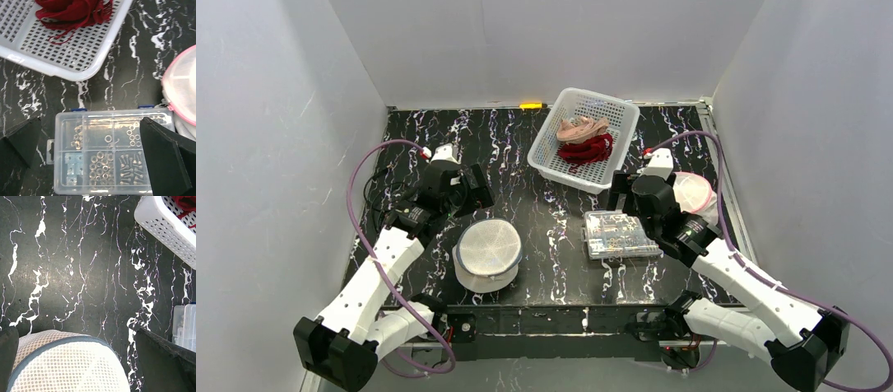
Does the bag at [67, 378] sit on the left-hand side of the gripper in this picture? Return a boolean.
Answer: True
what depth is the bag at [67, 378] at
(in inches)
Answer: 8.7
